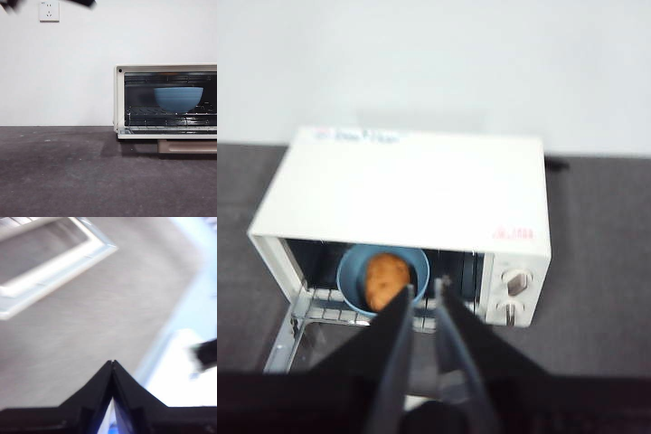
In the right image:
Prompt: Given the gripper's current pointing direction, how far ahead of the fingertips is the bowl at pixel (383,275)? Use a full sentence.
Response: To be level with the bowl at pixel (383,275), the gripper must still advance 33.3 cm.

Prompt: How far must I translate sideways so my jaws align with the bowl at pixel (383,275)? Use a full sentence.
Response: With respect to the gripper tips, the lateral displacement of the bowl at pixel (383,275) is 5.6 cm to the left.

